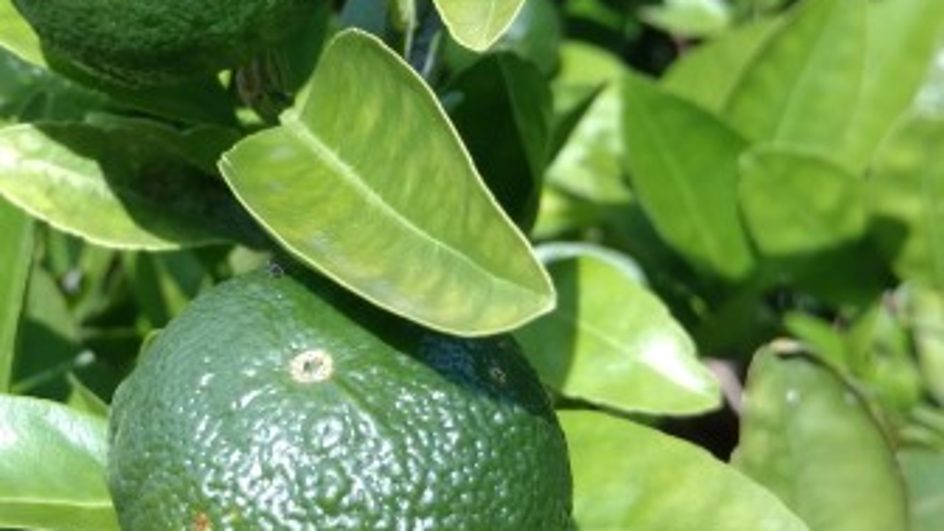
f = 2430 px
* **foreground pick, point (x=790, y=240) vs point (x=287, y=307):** Point (x=287, y=307).
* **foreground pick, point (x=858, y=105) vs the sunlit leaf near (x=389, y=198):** The sunlit leaf near (x=389, y=198).
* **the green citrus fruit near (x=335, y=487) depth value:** 11.5 inches.
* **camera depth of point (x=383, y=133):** 11.9 inches.
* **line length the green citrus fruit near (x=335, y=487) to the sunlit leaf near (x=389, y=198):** 1.4 inches.
